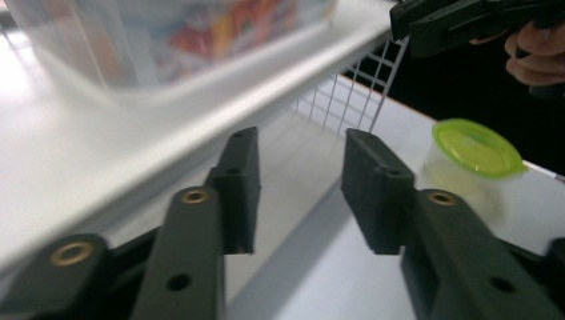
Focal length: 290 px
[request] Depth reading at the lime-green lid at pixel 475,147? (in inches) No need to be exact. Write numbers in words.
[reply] fourteen inches
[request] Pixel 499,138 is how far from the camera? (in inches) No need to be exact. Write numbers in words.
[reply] fifteen inches
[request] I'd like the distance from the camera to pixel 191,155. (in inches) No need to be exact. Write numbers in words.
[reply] four inches
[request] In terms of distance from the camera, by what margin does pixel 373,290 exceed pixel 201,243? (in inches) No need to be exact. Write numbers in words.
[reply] nine inches
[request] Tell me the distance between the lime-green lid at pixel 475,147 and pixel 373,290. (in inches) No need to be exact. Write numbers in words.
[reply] nine inches
